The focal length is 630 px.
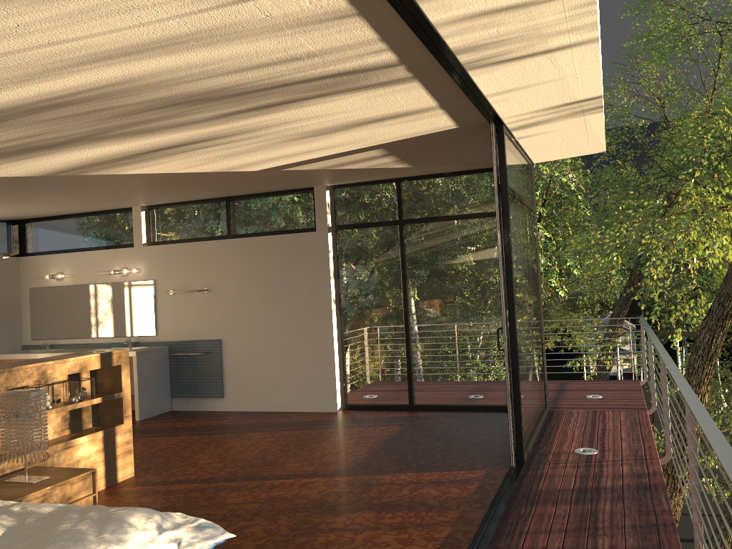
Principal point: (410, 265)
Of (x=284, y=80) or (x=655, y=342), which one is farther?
(x=655, y=342)

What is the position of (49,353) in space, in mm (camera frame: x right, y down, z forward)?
(-4210, 1032, 7376)

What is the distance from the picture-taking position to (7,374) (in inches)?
153

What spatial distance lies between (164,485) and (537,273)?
3.72 meters

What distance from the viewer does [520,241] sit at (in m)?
5.11

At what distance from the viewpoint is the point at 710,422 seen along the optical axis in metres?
2.38

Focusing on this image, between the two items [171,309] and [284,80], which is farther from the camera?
[171,309]

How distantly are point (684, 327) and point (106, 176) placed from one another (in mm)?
40492

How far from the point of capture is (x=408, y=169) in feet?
19.0

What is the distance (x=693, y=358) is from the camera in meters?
8.53

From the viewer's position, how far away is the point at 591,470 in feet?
14.2

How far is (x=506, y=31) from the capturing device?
121 inches

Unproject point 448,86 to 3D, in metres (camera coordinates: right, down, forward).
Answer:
(0.22, -1.03, 3.65)

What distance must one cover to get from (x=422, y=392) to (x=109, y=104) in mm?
4542

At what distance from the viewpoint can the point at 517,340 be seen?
4.66 metres

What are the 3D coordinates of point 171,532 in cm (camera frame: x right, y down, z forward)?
(-86, 96, 227)

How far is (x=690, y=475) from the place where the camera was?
9.62 ft

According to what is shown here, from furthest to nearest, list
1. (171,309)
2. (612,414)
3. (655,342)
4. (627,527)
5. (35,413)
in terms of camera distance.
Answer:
(171,309), (612,414), (655,342), (35,413), (627,527)

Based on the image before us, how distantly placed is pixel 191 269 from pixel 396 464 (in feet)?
12.9

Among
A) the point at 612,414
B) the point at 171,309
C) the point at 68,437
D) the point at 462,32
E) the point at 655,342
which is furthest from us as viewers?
the point at 171,309

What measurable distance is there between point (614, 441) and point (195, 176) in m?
3.82

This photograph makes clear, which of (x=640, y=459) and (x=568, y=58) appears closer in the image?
(x=568, y=58)

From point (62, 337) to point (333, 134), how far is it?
227 inches
